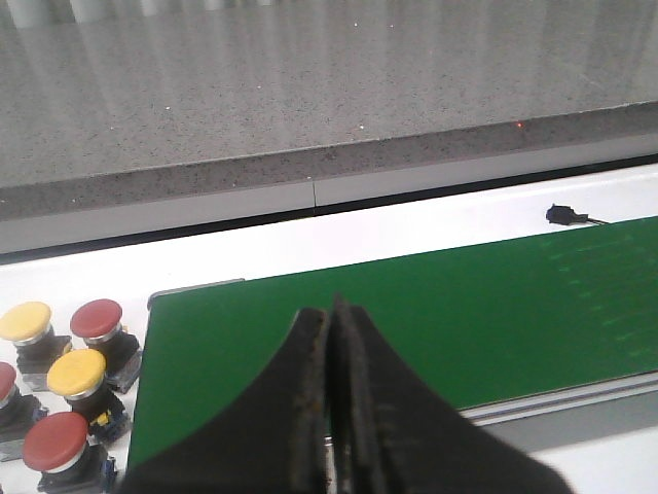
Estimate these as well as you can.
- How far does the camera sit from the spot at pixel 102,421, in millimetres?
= 368
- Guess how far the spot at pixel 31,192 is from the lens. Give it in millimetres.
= 523
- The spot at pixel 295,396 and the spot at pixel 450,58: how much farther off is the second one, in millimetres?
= 654
